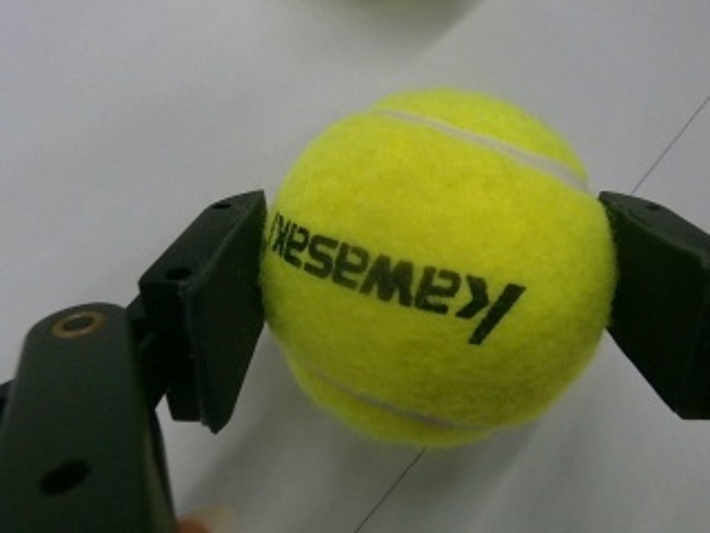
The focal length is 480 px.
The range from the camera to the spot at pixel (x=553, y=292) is 0.074 m.
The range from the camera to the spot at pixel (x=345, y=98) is 0.149 m.
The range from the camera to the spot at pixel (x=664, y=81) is 0.164 m.
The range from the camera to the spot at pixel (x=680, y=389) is 0.076 m.
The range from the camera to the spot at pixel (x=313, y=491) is 0.108 m.
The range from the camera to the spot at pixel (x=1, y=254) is 0.125 m.
